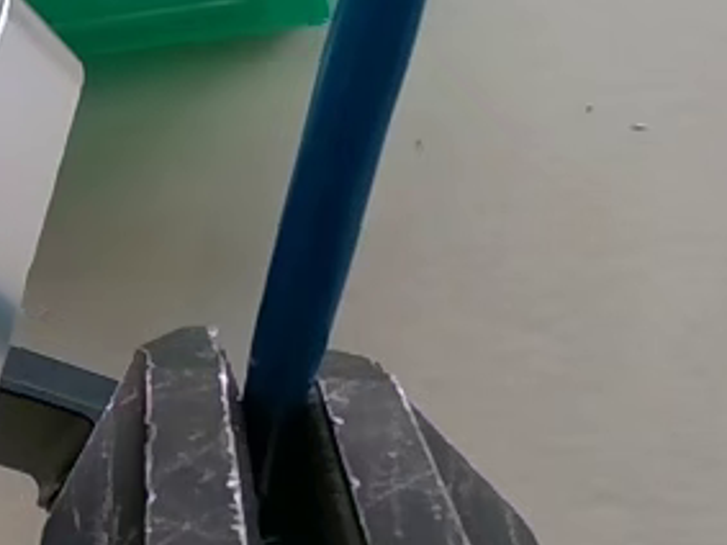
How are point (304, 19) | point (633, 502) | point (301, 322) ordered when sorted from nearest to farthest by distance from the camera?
point (301, 322), point (633, 502), point (304, 19)

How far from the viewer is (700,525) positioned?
148mm

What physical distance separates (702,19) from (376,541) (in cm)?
15.1

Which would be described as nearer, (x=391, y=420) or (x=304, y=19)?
(x=391, y=420)

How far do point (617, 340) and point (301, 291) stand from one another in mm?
99

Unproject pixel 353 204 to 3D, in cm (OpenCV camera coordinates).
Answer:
(-0.1, -0.5, 7.4)

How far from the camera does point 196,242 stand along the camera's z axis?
0.185 m

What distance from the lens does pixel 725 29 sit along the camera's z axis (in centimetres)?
19.2

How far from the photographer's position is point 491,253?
17.7cm

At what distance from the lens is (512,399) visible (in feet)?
0.530

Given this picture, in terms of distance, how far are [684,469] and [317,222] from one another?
98mm

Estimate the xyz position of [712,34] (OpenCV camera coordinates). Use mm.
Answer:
(59, -40, 191)

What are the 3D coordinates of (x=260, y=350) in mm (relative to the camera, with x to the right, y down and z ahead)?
(-8, 6, 80)

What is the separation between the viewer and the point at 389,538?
68mm

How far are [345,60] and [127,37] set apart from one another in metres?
0.148

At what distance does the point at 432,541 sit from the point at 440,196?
0.119m

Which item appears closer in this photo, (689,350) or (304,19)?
(689,350)

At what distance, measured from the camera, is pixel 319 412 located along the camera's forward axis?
8.1 cm

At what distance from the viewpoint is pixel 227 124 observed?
0.200 m

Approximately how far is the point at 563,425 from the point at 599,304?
0.022 meters

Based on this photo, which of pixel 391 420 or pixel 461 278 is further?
pixel 461 278

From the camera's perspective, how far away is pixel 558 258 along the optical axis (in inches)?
6.86

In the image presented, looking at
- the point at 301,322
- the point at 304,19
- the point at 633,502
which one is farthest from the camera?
the point at 304,19
